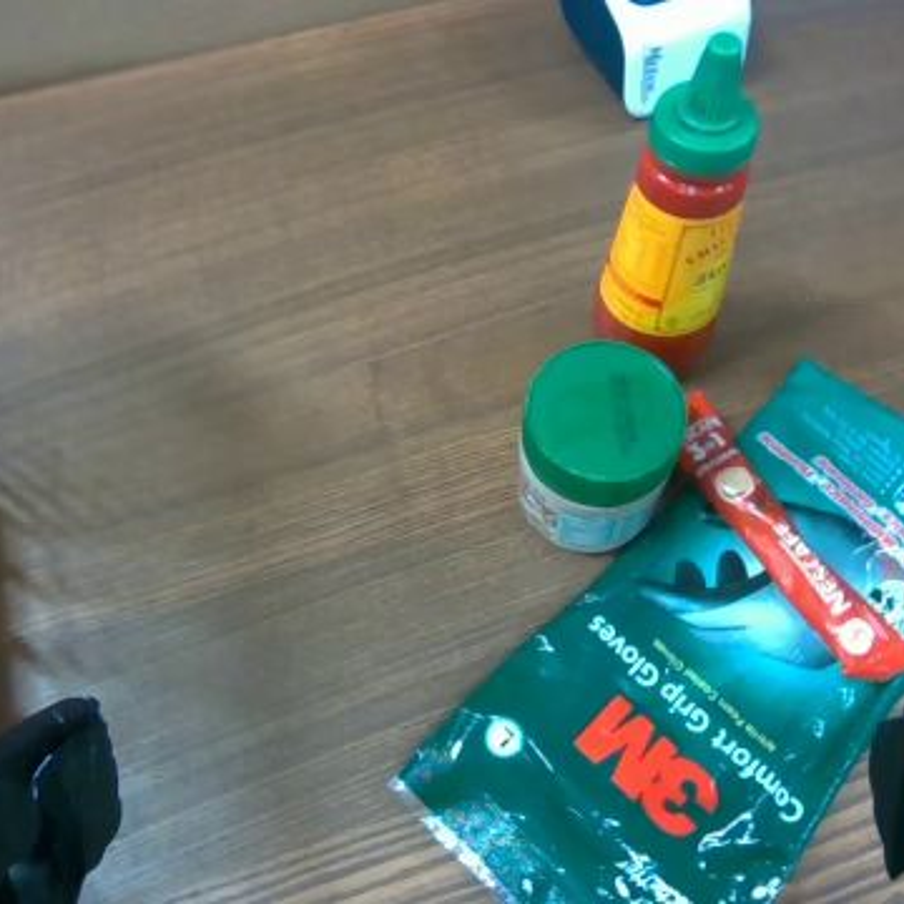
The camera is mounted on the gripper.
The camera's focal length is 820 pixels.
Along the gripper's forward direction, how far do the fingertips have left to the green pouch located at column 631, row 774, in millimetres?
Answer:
166 millimetres
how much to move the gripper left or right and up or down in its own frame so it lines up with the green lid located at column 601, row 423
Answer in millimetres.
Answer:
38 millimetres right; 60 millimetres down
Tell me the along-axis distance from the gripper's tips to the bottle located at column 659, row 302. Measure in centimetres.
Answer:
29.0 centimetres
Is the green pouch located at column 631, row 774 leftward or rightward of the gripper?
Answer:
right
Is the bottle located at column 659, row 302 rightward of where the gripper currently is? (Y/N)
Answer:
Y
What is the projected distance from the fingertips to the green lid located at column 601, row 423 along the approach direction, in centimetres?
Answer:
22.6 centimetres
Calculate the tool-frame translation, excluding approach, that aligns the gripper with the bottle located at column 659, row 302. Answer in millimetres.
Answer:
69 millimetres right; 28 millimetres down
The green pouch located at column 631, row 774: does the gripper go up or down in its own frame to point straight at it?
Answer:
down
